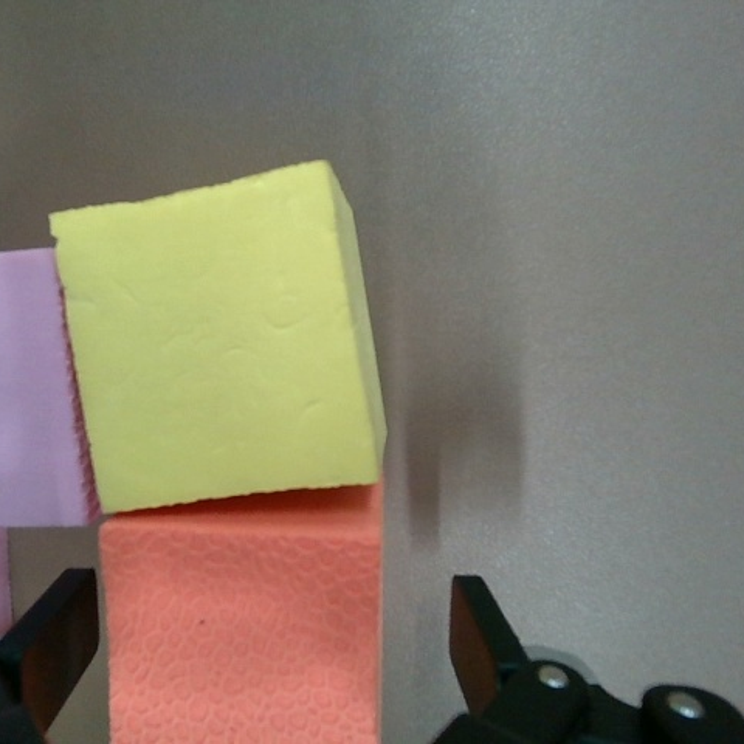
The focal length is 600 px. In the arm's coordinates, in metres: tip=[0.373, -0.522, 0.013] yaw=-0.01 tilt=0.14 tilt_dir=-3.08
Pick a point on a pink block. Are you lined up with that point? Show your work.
Pink block: at (244, 600)
Spot straight below the gripper: (275, 605)
Gap right in the image: about 0.003 m
Gap up in the image: about 0.023 m
Image right, in the arm's axes = (cos(yaw), sin(yaw)) = (cos(-0.01), sin(-0.01)) = (1.000, -0.010)
Image up, in the arm's axes = (-sin(yaw), cos(yaw)) = (0.010, 1.000)
Move = gap right * image right + gap up * image up = 0.003 * (1.000, -0.010) + 0.023 * (0.010, 1.000) = (0.003, 0.023) m
Goal = tip + move = (0.373, -0.522) + (0.003, 0.023) = (0.376, -0.499) m
Distance to move = sqrt(0.003^2 + 0.023^2) = 0.023 m
Lined up (within 0.02 m)? 0.023 >= 0.02, so no
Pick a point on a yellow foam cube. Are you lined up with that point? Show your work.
Yellow foam cube: at (217, 301)
Spot straight below the gripper: (275, 605)
Gap right in the image: about -0.002 m
Gap up in the image: about 0.082 m
Image right, in the arm's axes = (cos(yaw), sin(yaw)) = (cos(-0.01), sin(-0.01)) = (1.000, -0.010)
Image up, in the arm's axes = (-sin(yaw), cos(yaw)) = (0.010, 1.000)
Move = gap right * image right + gap up * image up = -0.002 * (1.000, -0.010) + 0.082 * (0.010, 1.000) = (-0.001, 0.082) m
Goal = tip + move = (0.373, -0.522) + (-0.001, 0.082) = (0.372, -0.440) m
Distance to move = sqrt((-0.001)^2 + 0.082^2) = 0.082 m
Lined up (within 0.02 m)? 0.082 >= 0.02, so no
